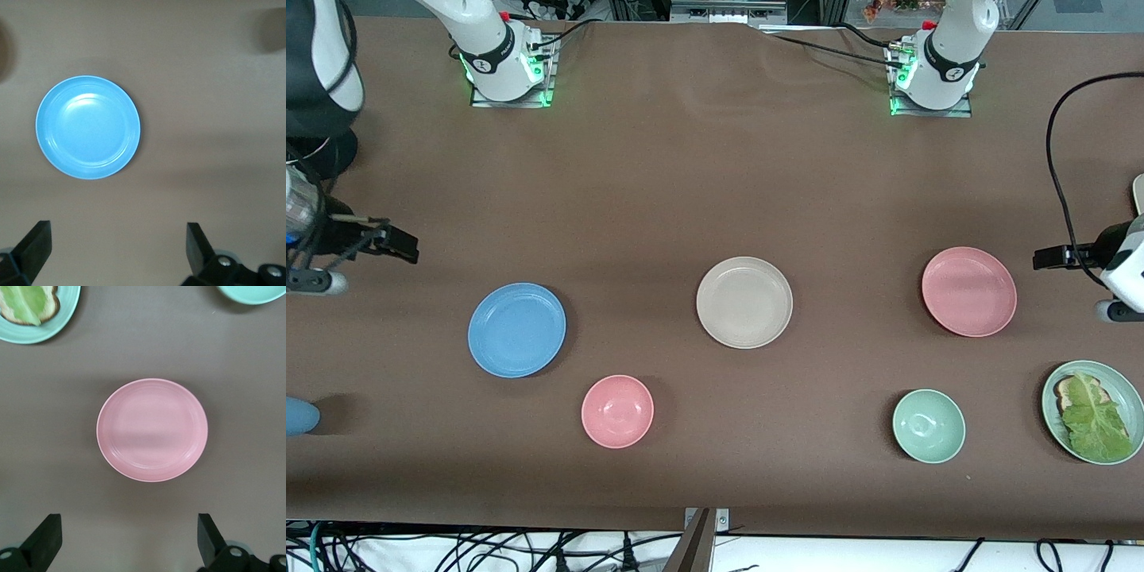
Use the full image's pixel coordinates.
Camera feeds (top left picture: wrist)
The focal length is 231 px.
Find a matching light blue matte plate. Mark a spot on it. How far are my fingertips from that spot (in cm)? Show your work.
Where the fingertips would meet: pixel (120, 227), depth ~ 16.4 cm
Matching light blue matte plate: pixel (88, 127), depth ~ 45.6 cm
Ahead = object depth - fingertip depth = 45.6 - 16.4 = 29.2 cm
Right of the fingertips ~ -8.3 cm
Down from the fingertips ~ -9.3 cm
Straight-line distance = sqrt(ahead**2 + right**2 + down**2) = sqrt(29.2**2 + (-8.3)**2 + (-9.3)**2) = 31.7 cm
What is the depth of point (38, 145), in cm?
46.9
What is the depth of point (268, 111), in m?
0.456
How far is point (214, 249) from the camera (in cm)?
51.7
